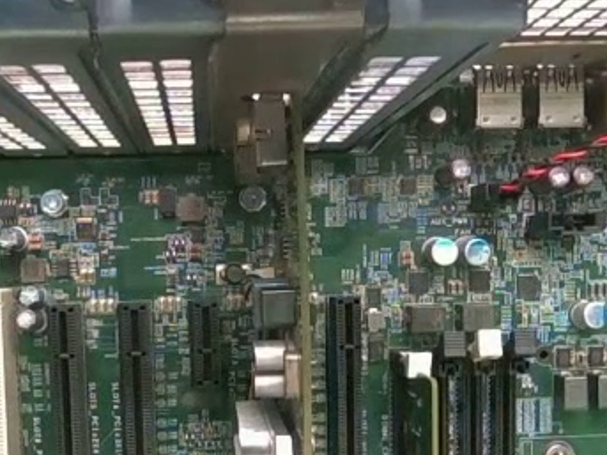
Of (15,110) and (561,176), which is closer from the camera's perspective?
(15,110)

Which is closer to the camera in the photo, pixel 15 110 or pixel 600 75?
pixel 15 110

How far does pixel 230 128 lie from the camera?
170 millimetres

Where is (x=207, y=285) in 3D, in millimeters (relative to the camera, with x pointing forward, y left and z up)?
(206, 29, -18)

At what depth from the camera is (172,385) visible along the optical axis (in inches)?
7.96

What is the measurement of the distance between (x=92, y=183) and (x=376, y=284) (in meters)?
0.090

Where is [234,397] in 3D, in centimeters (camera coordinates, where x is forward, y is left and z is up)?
(20.4, 2.1, -5.1)

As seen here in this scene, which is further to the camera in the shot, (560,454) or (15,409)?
(560,454)

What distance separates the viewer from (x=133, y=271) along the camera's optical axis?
0.665 ft

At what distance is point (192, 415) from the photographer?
0.664ft

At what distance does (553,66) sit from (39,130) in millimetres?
140

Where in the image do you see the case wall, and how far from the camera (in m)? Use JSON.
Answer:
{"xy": [23, 43], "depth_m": 0.100}

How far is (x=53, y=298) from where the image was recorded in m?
0.198

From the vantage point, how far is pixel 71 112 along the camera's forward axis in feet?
0.481

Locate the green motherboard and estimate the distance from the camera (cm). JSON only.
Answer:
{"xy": [165, 326], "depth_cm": 20.3}

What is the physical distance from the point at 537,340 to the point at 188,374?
0.107 meters

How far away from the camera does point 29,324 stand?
189mm

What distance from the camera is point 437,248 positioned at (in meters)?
0.209

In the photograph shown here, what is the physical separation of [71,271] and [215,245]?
0.043 m
